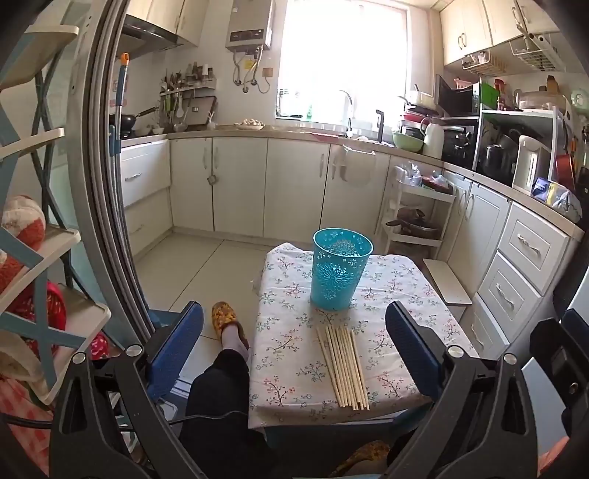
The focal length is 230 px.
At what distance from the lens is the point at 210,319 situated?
3.095ft

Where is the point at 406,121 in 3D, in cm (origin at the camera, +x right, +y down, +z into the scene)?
(79.7, -83.4, 129.5)

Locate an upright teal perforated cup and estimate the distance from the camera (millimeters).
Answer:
(340, 273), 440 millimeters

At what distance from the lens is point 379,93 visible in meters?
1.474

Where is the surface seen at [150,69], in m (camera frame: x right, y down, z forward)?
(-1.294, -1.538, 1.302)

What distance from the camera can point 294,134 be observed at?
121.6 centimetres

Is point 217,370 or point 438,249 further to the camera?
point 438,249

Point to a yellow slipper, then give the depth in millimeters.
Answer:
[226, 320], 858 millimeters

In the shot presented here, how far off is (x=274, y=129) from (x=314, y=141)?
1.501 ft

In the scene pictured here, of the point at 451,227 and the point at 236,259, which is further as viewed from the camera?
the point at 236,259

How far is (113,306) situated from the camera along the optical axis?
406 millimetres

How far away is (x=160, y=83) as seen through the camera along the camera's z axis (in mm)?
1398

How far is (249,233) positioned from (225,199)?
280 millimetres

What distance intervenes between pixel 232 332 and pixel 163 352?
0.821 meters

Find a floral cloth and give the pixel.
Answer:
(390, 294)

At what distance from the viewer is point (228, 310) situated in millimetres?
906

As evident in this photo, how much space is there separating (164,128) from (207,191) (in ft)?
2.735

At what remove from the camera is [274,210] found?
1.435 metres

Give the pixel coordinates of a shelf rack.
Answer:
(40, 258)

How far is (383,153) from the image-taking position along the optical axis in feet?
3.901

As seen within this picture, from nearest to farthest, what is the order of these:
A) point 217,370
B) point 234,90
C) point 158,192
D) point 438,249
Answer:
1. point 217,370
2. point 438,249
3. point 158,192
4. point 234,90
